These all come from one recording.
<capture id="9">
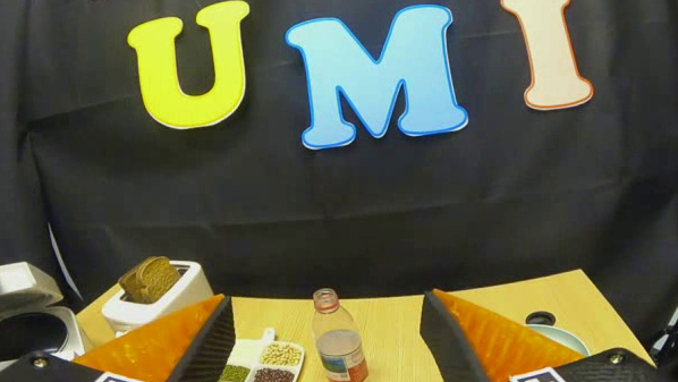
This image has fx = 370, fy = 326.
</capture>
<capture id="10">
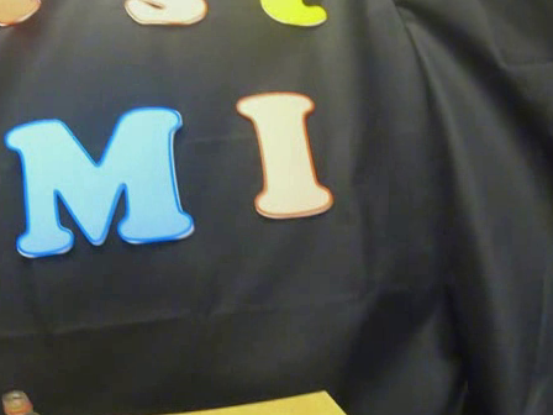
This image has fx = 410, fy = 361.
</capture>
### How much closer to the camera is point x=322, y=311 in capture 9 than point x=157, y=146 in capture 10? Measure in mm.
347

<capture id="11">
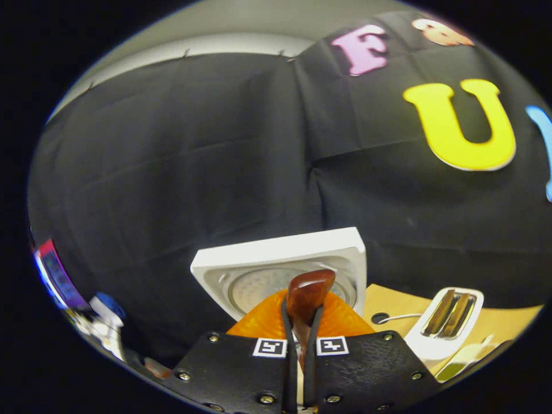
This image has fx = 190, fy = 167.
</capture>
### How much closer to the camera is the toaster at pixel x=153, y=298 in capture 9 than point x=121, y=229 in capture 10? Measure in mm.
204

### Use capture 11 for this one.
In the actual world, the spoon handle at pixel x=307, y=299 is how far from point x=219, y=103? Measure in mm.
942

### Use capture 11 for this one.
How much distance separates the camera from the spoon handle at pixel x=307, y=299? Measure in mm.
94

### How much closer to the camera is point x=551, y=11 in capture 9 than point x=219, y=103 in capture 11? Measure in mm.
120

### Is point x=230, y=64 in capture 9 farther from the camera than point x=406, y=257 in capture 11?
Yes

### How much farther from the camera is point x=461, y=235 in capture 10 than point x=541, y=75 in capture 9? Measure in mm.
146

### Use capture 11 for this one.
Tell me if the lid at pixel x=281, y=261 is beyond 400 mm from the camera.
No

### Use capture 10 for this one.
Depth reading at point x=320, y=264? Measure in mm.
821

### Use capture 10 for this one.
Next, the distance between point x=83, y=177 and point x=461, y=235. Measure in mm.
786

